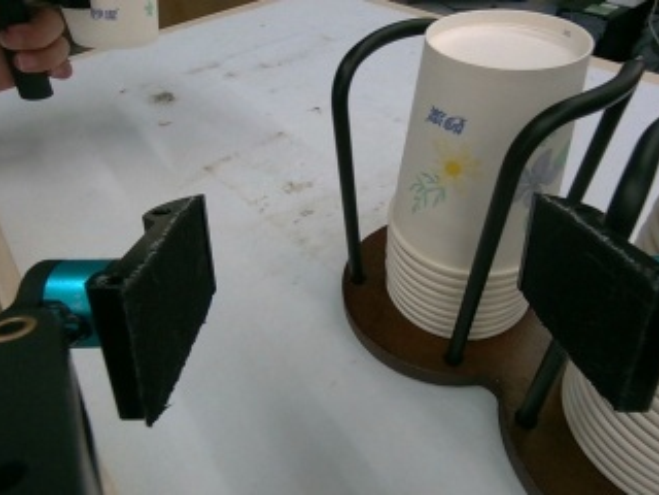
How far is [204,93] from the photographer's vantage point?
43.8 centimetres

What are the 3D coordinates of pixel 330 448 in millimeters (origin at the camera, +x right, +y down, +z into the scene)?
(0, 84, 187)

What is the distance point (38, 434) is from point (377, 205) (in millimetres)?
262

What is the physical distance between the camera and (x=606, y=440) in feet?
0.507

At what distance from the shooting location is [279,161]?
0.345 meters

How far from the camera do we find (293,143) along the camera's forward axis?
1.186ft

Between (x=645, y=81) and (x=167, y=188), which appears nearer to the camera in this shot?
(x=167, y=188)

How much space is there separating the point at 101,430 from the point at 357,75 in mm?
380

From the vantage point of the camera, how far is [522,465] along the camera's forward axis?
0.551ft

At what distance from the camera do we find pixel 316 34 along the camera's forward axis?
1.783 feet

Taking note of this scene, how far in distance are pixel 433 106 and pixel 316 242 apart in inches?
5.56

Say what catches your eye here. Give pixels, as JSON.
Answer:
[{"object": "wire holder", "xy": [410, 333]}]

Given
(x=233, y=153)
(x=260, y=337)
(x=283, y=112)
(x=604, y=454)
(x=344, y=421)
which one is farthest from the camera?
(x=283, y=112)

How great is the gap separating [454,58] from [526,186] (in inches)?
1.95

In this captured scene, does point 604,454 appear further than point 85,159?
No

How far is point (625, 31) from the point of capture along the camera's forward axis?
1.388 metres

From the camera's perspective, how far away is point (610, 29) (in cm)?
134.1

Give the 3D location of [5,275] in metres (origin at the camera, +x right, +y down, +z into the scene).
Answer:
(-0.199, 0.017, 0.273)
